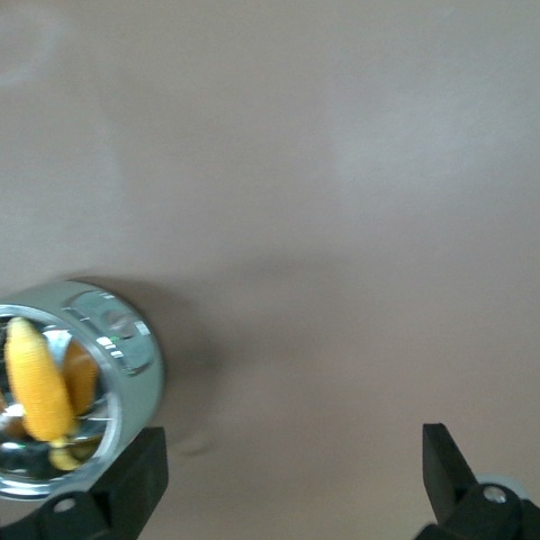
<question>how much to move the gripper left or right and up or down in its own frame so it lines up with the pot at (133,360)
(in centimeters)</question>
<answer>Left 21.6 cm; down 8.7 cm.</answer>
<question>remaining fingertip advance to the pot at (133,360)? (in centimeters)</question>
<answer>34.8 cm.</answer>
